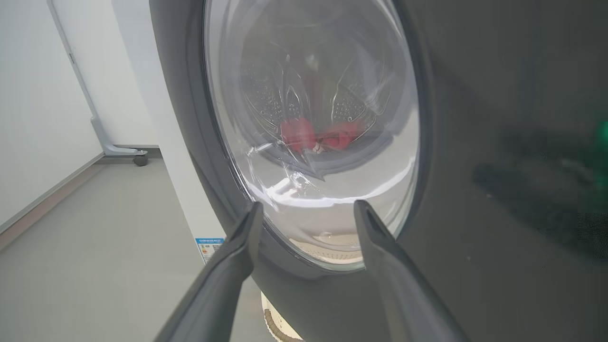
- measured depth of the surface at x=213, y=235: 49.9 centimetres
